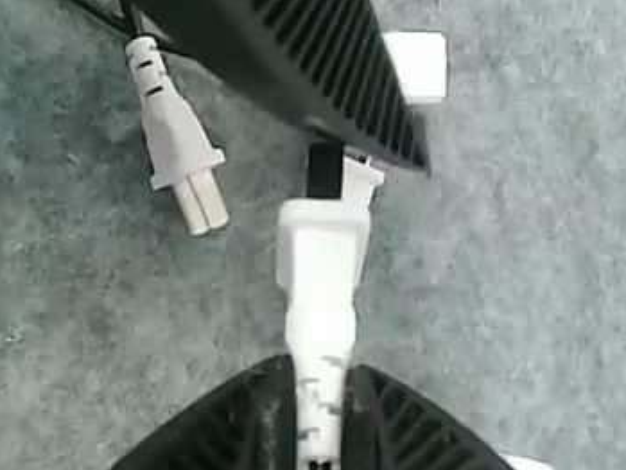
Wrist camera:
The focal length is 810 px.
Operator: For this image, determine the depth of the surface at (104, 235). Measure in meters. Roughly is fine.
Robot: 0.22 m
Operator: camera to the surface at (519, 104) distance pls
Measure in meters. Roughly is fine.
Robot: 0.30 m
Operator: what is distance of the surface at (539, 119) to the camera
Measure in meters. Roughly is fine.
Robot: 0.31 m
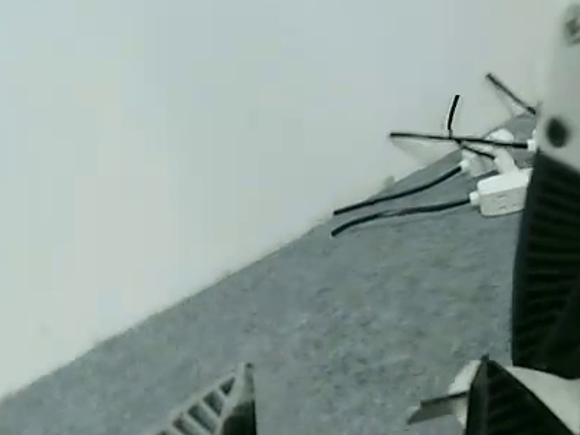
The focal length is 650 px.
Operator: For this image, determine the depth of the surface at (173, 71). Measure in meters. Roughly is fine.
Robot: 0.51 m
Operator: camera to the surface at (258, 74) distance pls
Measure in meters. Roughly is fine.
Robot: 0.55 m
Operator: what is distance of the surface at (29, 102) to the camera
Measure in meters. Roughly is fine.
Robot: 0.46 m
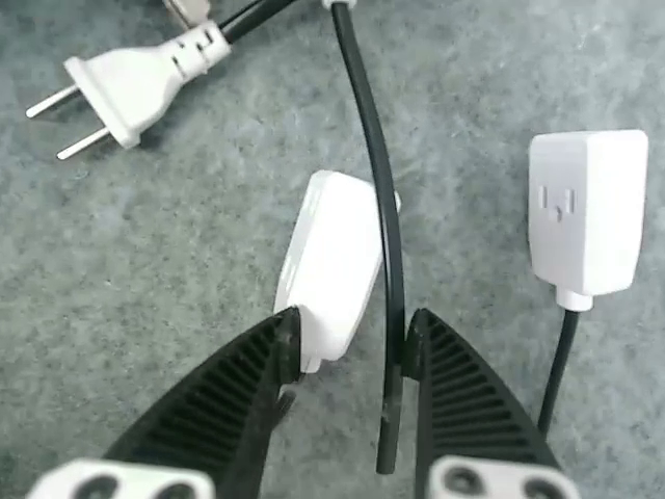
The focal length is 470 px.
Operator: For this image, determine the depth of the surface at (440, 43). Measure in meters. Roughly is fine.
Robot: 0.15 m
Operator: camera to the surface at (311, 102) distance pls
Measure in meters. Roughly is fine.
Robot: 0.14 m
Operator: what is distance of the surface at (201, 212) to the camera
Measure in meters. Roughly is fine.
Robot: 0.14 m
